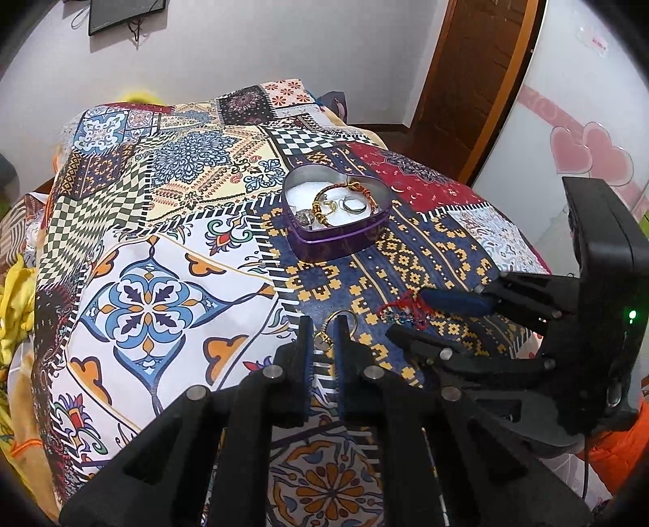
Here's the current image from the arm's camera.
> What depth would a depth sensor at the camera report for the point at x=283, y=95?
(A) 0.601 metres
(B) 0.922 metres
(A)
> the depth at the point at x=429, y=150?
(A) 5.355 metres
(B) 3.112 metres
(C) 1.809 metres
(C)
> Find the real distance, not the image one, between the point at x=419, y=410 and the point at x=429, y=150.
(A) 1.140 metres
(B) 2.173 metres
(B)
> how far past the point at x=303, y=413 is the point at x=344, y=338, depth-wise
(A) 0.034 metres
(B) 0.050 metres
(A)
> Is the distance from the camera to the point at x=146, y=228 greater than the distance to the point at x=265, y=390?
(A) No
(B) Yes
(B)
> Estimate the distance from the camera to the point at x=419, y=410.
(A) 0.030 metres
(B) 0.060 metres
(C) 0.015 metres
(B)
